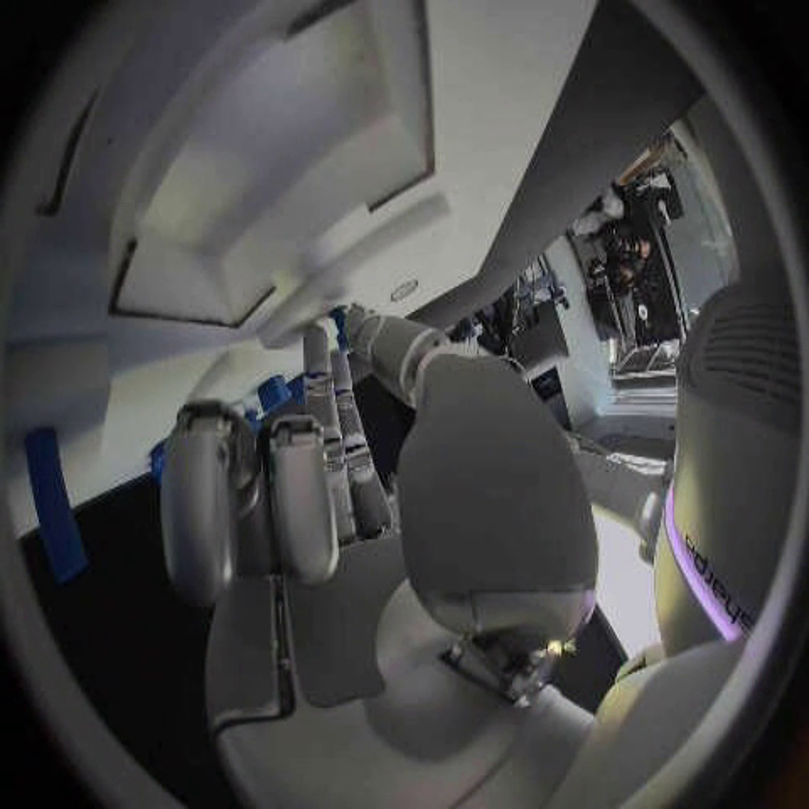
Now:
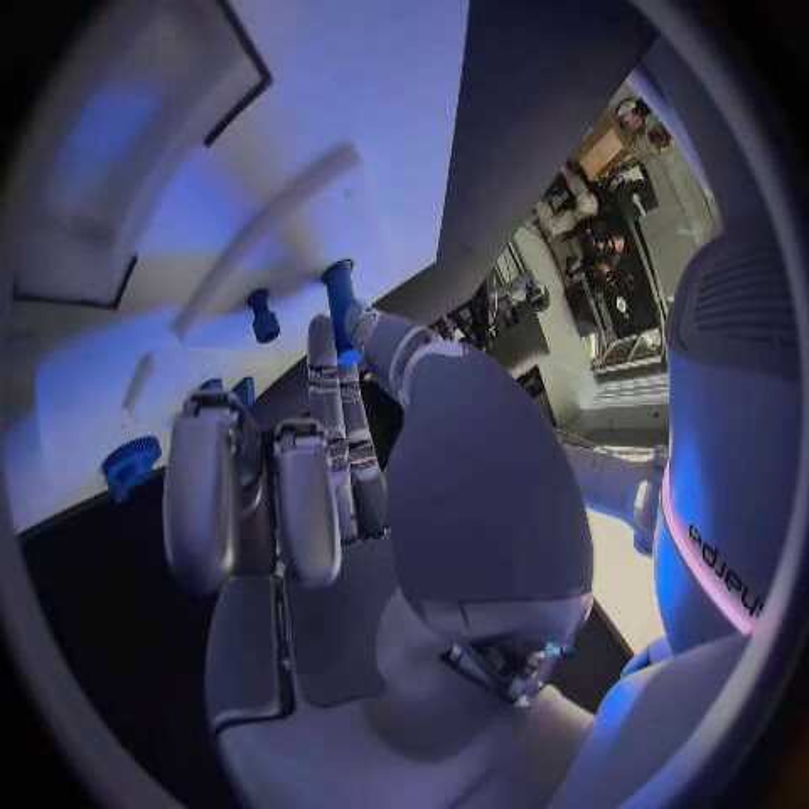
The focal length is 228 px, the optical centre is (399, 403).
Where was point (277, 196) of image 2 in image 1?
[378, 232]
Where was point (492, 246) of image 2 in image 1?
[527, 259]
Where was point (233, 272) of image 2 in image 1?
[323, 292]
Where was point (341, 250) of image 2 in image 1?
[411, 273]
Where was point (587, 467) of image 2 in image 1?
[599, 474]
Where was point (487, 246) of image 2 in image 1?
[523, 260]
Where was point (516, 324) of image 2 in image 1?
[537, 324]
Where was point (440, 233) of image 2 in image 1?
[488, 253]
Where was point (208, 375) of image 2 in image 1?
[270, 374]
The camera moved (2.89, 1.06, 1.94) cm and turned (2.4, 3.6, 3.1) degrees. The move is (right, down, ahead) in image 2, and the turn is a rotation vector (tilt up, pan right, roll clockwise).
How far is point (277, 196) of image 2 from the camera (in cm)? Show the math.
In image 1: (378, 232)
Lens distortion: too large to triangulate
Estimated depth ≈ 6.5 cm
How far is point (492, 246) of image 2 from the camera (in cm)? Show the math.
In image 1: (527, 259)
Lens distortion: too large to triangulate
Estimated depth ≈ 28.6 cm
